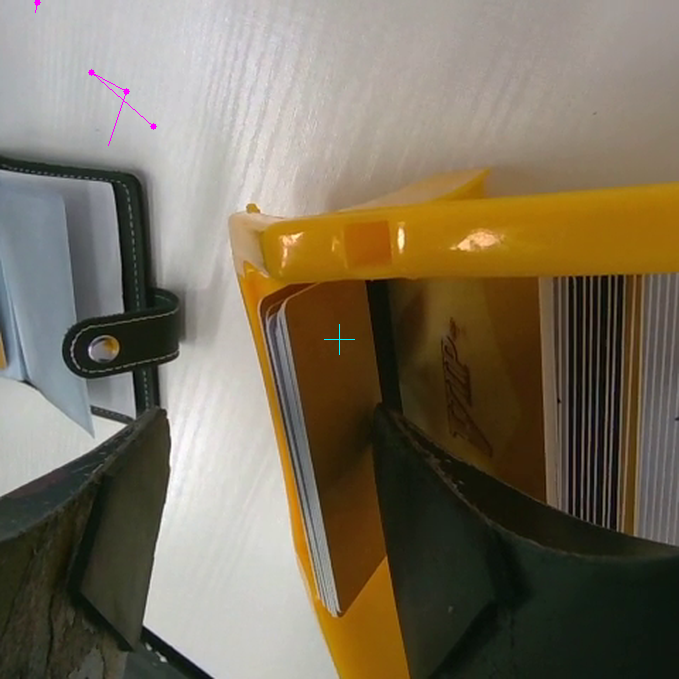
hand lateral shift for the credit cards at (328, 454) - Right 13 millimetres
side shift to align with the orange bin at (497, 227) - Right 32 millimetres
